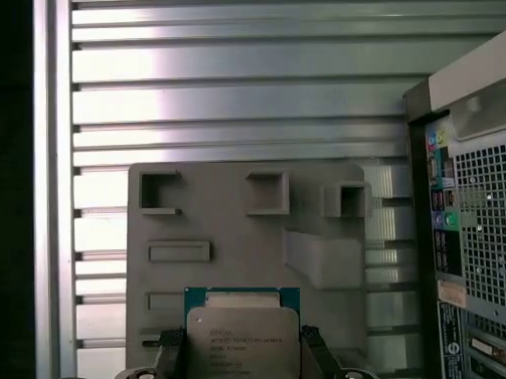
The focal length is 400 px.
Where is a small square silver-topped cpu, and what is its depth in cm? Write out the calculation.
Position in the image: (242, 348)
Edges: (189, 358), (299, 358)
Apparent span = 299 − 189 = 110 px
Actual span ≈ 4.1 cm
Distance = focal length × actual span ÷ apparent span = 400 × 4.1 ÷ 110 = 14.9 cm
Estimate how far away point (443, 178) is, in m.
0.337
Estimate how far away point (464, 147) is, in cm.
30.8
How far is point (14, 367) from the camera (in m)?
1.171
